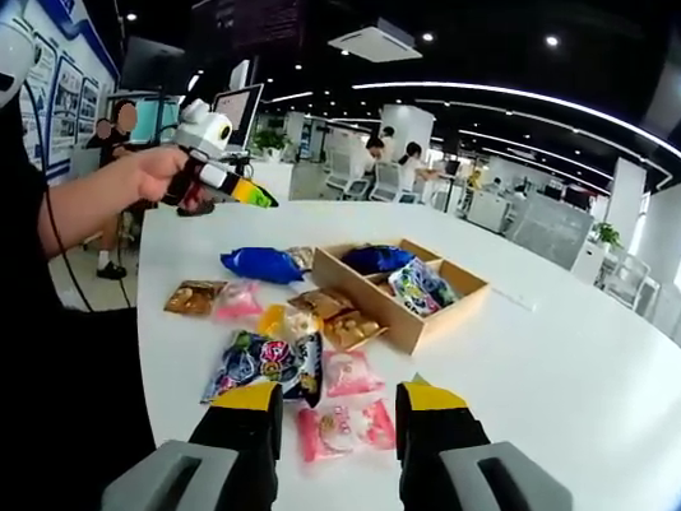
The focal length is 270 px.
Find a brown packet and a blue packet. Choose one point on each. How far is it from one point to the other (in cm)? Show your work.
Brown packet: at (193, 298), depth ≈ 28.2 cm
Blue packet: at (269, 264), depth ≈ 35.0 cm
Difference across the image ≈ 8.9 cm
Depth difference = 35.0 - 28.2 = 6.8 cm
Straight-line distance = √(difference across the image² + depth difference²) = √(8.9² + 6.8²) = 11.2 cm
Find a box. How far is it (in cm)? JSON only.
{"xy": [411, 330], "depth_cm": 27.1}
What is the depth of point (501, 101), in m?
3.58
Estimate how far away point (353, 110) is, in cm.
509.6
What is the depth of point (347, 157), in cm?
344.4
